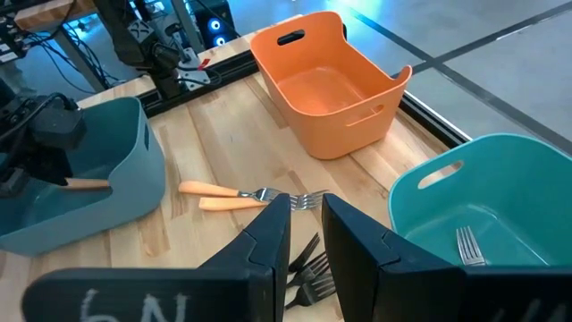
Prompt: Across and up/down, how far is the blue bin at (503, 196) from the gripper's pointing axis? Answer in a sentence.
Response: To center the blue bin at (503, 196) on the tool axis, the gripper moves 255mm right and 110mm down.

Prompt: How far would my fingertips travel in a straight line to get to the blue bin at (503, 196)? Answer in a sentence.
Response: The gap from the gripper tips to the blue bin at (503, 196) is around 353mm.

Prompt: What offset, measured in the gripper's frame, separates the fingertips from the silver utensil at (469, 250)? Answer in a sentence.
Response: The gripper-frame move from the fingertips to the silver utensil at (469, 250) is 212mm right, 169mm down and 191mm forward.

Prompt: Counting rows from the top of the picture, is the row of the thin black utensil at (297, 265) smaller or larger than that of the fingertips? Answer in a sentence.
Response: The row number is larger for the thin black utensil at (297, 265).

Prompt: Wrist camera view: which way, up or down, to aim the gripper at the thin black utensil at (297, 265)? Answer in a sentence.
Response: In the gripper's camera frame, the direction toward the thin black utensil at (297, 265) is down.

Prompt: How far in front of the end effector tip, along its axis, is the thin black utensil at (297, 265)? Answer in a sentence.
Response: Only counting the approach direction, the thin black utensil at (297, 265) is forward of the fingertip plane by 208mm.

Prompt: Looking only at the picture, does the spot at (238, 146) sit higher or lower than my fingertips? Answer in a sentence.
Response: In the picture, the spot at (238, 146) appears higher than the fingertips.

